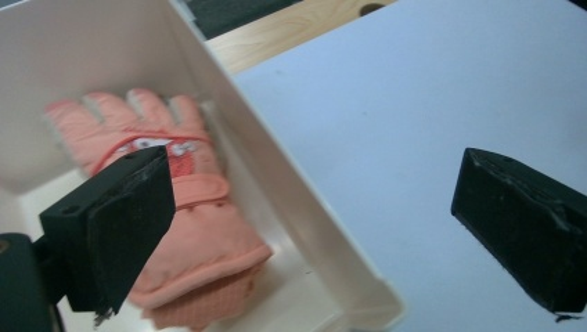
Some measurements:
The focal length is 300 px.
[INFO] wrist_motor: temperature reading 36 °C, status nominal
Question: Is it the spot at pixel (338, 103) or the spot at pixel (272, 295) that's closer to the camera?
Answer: The spot at pixel (272, 295).

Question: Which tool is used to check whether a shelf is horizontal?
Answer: A spirit level

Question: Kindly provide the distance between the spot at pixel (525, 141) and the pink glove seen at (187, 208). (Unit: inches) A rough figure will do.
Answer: 13 inches.

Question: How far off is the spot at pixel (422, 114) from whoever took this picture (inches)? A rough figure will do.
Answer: 13 inches.

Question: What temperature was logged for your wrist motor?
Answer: 36 °C

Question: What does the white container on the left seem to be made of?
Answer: Plastic

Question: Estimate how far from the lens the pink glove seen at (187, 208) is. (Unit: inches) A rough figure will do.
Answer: 8 inches.

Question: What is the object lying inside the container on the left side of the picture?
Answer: It is a padded pink glove.

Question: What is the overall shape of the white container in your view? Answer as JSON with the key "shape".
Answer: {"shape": "rectangular"}

